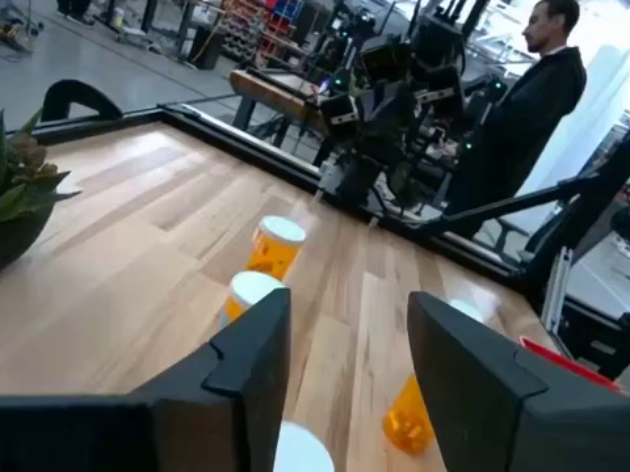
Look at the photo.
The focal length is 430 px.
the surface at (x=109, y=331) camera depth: 11.8 in
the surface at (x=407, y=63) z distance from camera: 21.7 in
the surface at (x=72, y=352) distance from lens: 10.7 in
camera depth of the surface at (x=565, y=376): 2.5 in
